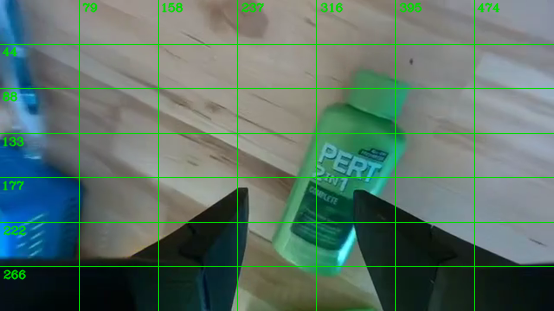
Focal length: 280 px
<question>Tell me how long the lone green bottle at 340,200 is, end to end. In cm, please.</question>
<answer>My estimate is 9.3 centimetres.</answer>
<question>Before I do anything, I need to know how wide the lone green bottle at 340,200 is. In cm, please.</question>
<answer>The lone green bottle at 340,200: about 3.6 centimetres.</answer>
